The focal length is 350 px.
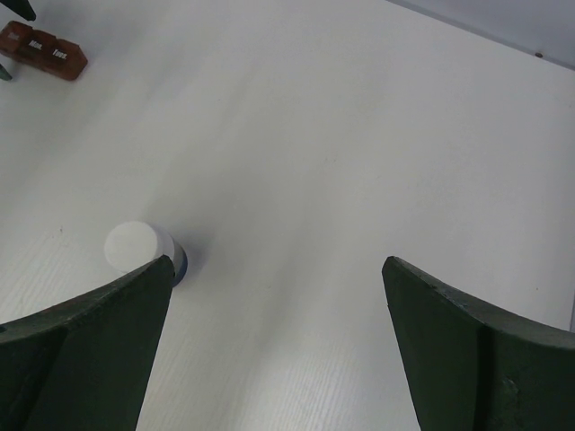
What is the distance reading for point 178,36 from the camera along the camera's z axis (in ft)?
1.378

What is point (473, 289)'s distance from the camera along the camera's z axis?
1.156 feet

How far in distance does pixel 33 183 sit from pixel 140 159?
107mm

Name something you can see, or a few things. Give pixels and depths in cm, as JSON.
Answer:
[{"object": "bottle", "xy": [139, 247], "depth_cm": 25.9}]

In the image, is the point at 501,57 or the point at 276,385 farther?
the point at 501,57

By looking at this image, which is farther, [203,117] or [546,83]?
[546,83]

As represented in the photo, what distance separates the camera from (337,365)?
1.055ft

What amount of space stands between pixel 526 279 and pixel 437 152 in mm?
162

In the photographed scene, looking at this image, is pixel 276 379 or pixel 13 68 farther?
pixel 13 68

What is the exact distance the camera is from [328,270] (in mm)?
347

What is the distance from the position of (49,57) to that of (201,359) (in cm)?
35.3

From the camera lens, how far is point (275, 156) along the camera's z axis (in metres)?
0.381

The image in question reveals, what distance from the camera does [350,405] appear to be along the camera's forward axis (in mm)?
312

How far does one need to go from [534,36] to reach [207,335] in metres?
0.546

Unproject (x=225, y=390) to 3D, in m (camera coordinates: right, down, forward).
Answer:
(-0.055, 0.151, 0.308)

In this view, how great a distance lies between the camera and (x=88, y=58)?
0.401 m

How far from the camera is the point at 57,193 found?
0.351 metres

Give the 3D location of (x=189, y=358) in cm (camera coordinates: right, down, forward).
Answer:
(-8.8, 12.6, 31.4)
